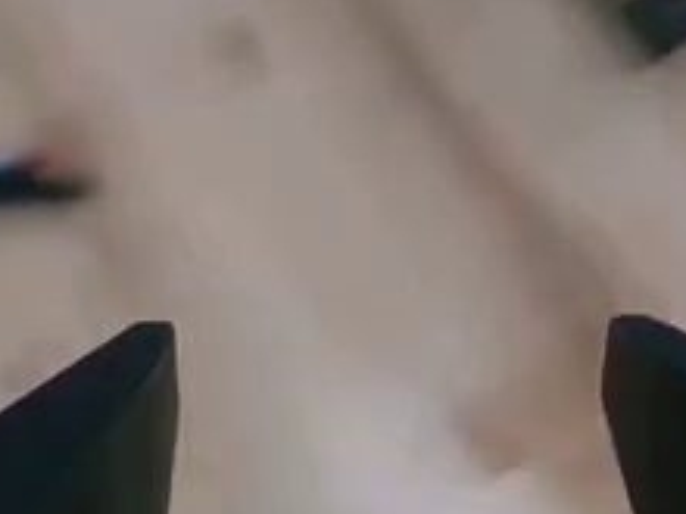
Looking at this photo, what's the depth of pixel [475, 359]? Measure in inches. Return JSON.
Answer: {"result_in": 11.5}
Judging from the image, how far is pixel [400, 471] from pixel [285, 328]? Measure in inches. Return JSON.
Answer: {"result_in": 2.1}
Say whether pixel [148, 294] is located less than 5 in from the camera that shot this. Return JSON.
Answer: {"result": false}
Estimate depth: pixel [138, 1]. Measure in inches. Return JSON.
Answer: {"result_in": 13.0}
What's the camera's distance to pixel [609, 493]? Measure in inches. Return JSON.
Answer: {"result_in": 11.1}
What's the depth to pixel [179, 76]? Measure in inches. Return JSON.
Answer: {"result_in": 12.7}
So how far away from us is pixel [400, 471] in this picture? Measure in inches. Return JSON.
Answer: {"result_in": 11.6}
